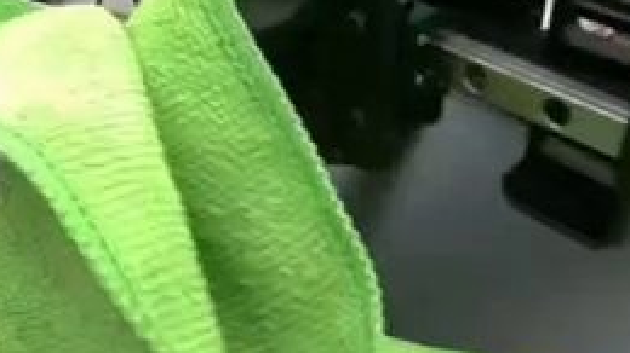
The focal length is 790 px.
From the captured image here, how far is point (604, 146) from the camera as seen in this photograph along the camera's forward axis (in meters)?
0.163

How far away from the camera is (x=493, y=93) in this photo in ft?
0.579

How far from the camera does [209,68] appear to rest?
0.120 metres

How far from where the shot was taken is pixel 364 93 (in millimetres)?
183

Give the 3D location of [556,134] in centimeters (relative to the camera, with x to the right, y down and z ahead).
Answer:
(4.9, -0.8, 17.1)

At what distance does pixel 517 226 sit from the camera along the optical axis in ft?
1.296

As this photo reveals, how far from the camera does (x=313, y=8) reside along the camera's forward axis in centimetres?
17.1

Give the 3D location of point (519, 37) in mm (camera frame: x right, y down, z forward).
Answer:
(42, -28, 175)

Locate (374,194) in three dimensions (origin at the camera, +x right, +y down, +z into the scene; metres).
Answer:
(0.027, 0.010, 0.382)

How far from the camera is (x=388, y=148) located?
190 millimetres

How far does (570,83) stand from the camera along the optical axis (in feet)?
0.543

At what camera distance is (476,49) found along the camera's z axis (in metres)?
0.177
